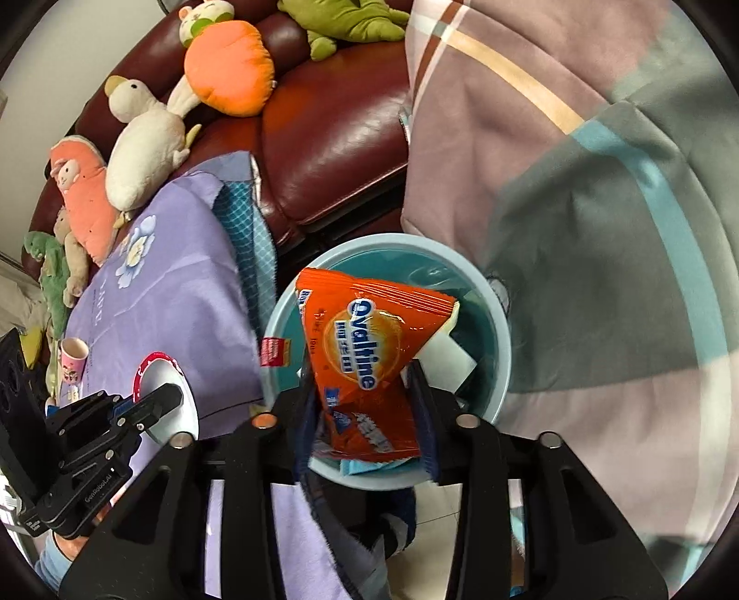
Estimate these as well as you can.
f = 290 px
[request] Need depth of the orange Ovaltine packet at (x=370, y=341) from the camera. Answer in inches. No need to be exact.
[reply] Approximately 4in.
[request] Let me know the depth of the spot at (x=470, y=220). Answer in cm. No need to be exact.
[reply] Looks like 22cm.
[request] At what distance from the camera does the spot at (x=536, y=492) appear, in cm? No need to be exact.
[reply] It's roughly 5cm from the lens.
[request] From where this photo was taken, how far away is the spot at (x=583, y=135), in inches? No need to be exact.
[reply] 3in from the camera.
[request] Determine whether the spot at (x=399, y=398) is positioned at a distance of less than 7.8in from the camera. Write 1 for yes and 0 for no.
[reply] 1
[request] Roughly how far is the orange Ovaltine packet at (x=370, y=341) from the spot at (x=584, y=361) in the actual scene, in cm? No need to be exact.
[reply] Around 12cm, point to point.
